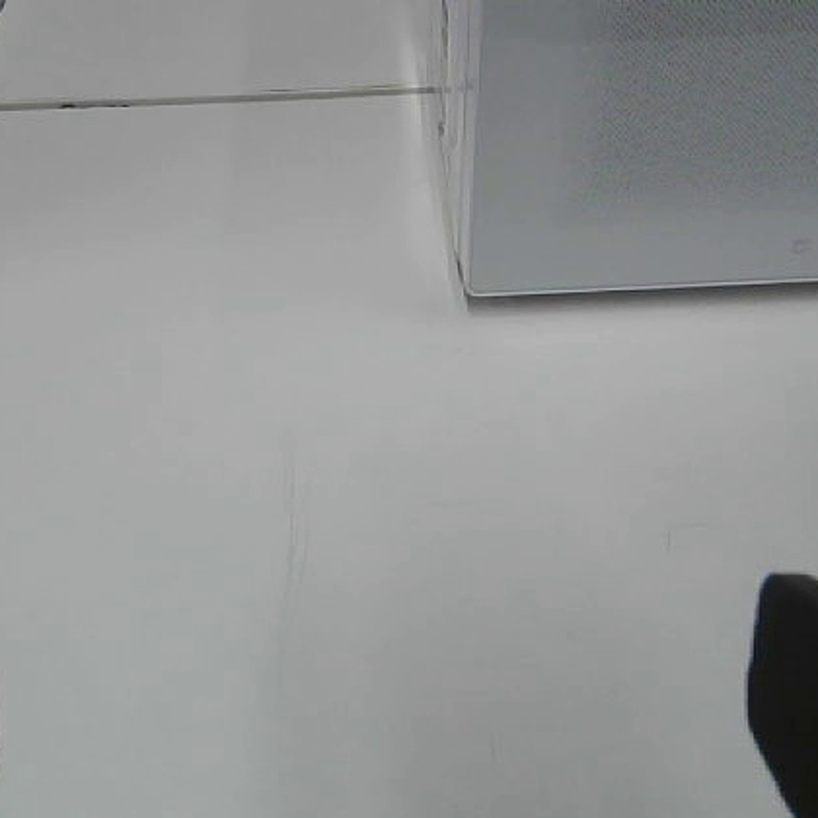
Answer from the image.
Q: Straight-line distance, gripper fingertips to the microwave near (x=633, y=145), in centimeters?
A: About 39.5 centimeters
